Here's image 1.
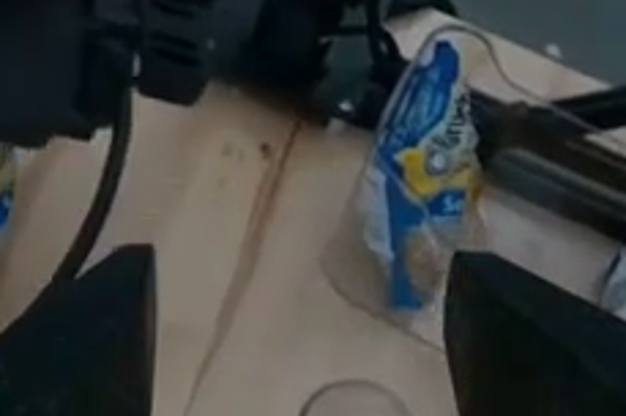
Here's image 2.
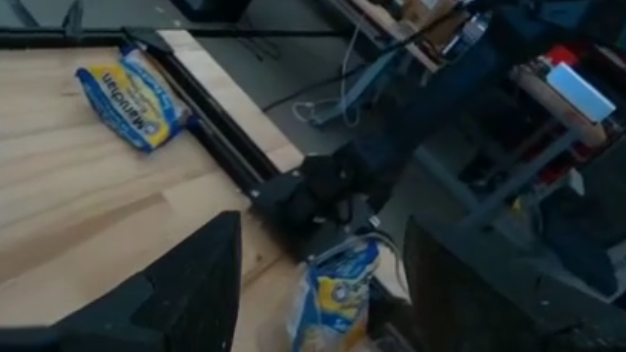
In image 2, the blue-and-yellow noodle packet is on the left.
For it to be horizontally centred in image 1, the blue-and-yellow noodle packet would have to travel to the left.
